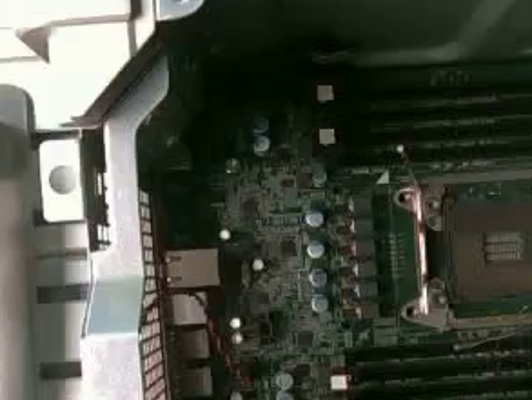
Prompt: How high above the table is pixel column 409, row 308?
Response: 1.8 centimeters

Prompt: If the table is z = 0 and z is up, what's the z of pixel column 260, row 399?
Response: 1.8 centimeters

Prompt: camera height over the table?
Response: 37.0 centimeters

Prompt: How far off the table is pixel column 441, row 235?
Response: 2.0 centimeters

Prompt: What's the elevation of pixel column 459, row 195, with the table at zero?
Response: 1.9 centimeters

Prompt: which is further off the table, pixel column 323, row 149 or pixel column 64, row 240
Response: pixel column 323, row 149

